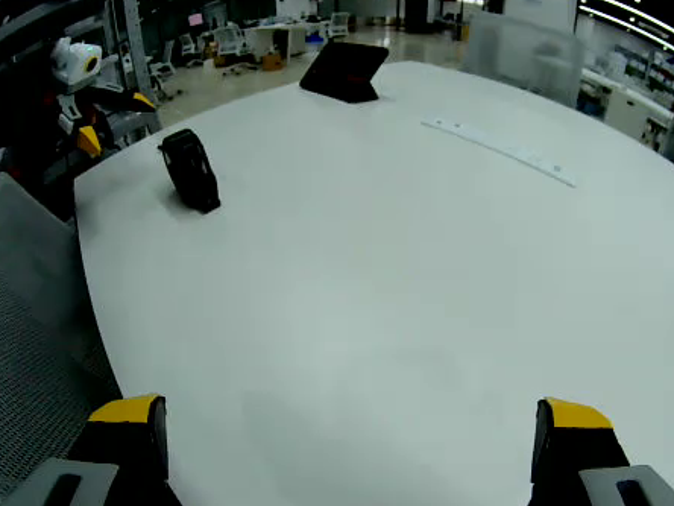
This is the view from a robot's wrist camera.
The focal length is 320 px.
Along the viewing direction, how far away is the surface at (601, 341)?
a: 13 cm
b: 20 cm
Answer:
b
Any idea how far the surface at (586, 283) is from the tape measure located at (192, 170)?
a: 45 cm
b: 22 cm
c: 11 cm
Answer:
a
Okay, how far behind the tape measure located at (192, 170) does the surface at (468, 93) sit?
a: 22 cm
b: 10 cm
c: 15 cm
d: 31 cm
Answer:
d
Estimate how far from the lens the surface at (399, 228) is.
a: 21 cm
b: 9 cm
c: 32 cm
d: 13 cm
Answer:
c
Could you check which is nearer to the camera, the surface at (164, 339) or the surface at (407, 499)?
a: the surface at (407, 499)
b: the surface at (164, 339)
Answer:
a
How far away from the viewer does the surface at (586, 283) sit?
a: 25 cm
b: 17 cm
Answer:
a
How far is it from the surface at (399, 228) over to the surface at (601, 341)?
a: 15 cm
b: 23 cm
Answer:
b
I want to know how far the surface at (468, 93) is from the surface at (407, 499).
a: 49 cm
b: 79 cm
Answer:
b
